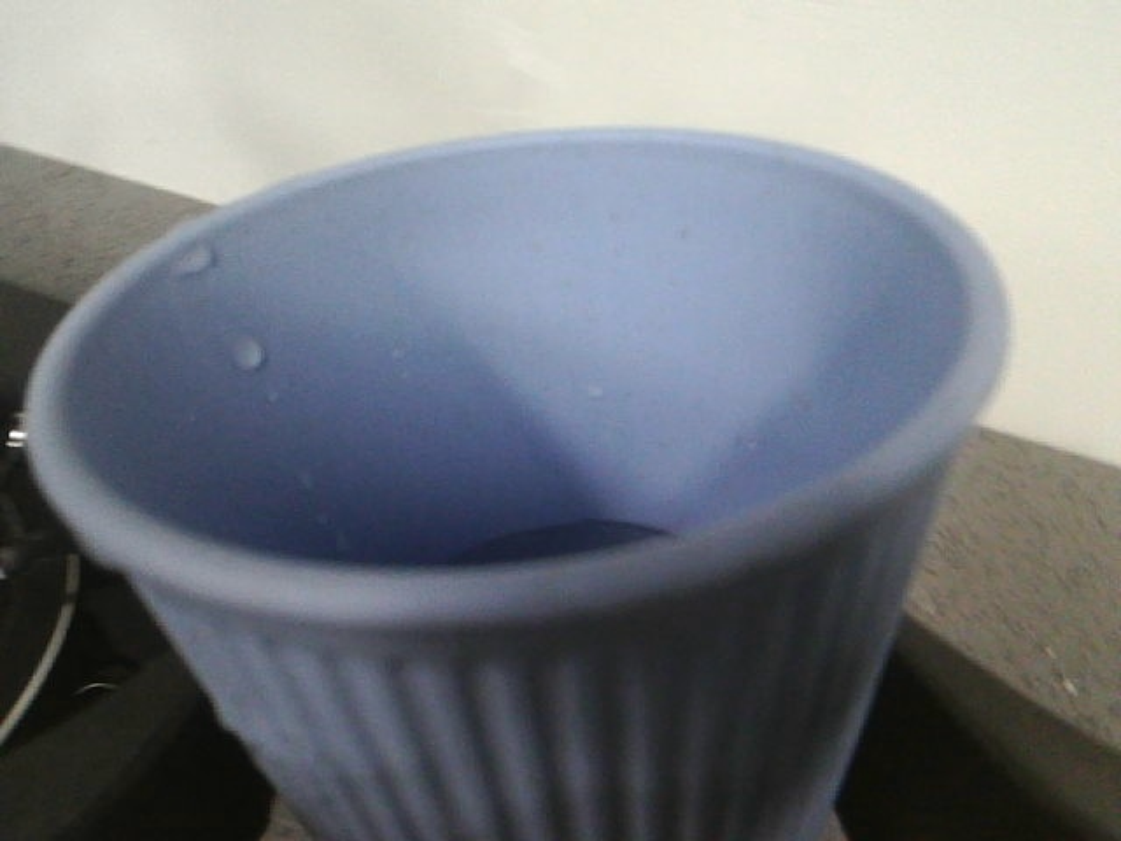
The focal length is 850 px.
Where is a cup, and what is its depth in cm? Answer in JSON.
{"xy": [526, 351], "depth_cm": 12.8}
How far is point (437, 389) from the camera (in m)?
0.127
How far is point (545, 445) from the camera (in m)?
0.137
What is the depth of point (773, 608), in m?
0.064
